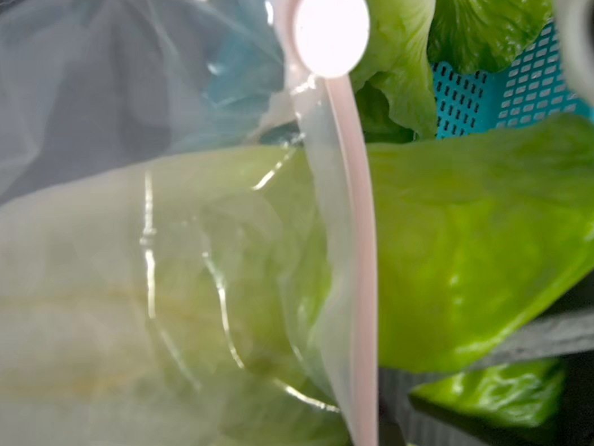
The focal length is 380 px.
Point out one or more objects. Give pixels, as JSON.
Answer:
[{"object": "clear zipper bag", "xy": [100, 91]}, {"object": "white slider", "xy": [331, 26]}]

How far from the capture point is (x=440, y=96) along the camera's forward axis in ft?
1.11

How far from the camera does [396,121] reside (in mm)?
248

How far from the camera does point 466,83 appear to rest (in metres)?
0.35

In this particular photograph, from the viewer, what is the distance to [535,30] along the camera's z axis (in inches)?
10.36

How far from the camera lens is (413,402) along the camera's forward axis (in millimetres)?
88

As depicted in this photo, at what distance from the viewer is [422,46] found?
0.26 meters

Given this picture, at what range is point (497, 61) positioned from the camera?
28.9 cm
